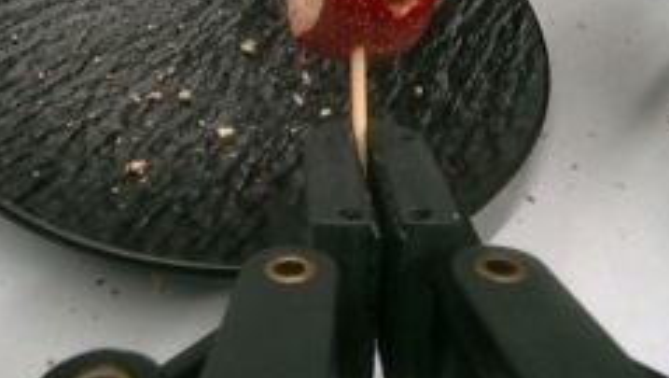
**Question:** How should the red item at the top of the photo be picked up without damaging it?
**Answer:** Hold it gently by the stick and avoid squeezing the red part.

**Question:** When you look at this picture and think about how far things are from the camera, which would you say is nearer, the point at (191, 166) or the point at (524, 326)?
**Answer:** point at (524, 326)

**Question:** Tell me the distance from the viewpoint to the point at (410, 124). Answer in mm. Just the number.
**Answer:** 187

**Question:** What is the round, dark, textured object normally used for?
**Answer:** Serving food

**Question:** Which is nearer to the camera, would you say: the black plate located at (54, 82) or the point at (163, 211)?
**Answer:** point at (163, 211)

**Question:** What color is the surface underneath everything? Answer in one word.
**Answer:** White

